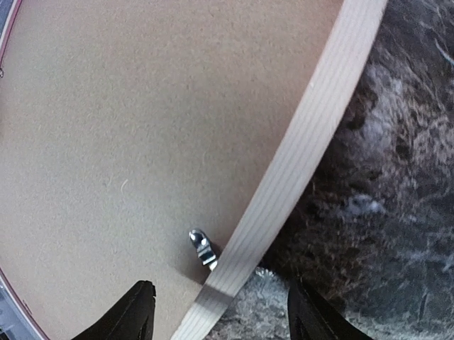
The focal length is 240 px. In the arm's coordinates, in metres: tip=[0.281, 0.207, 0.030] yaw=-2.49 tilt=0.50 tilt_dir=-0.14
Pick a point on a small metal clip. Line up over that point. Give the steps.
Small metal clip: at (203, 247)
Going straight down, the gripper lands at: (225, 287)
Offset right in the picture ~ -0.015 m
Offset up in the picture ~ 0.014 m
Picture right, in the arm's axes = (cos(yaw), sin(yaw)) = (cos(-2.49), sin(-2.49)) = (-0.795, -0.606)
Picture up, in the arm's axes = (-sin(yaw), cos(yaw)) = (0.606, -0.795)
Move = offset right * picture right + offset up * picture up = -0.015 * (-0.795, -0.606) + 0.014 * (0.606, -0.795) = (0.020, -0.002) m
Target = tip + move = (0.281, 0.207) + (0.020, -0.002) = (0.301, 0.205) m
Length of the move = sqrt(0.020**2 + (-0.002)**2) = 0.02010 m
Lined up before moving (within 0.02 m)? 0.02010 >= 0.02, so no
